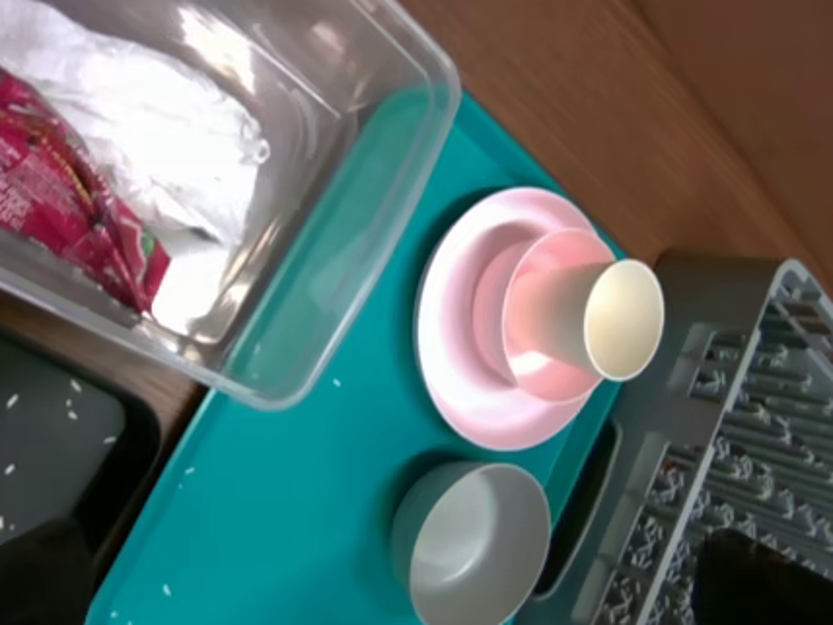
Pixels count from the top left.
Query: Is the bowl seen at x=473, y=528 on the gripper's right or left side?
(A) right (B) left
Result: (A)
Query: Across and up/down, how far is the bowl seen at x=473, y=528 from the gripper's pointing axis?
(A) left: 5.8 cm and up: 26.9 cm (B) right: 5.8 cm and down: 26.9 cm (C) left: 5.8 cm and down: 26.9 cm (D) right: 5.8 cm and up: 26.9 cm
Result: (B)
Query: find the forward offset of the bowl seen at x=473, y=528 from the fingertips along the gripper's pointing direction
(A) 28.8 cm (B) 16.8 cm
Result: (A)
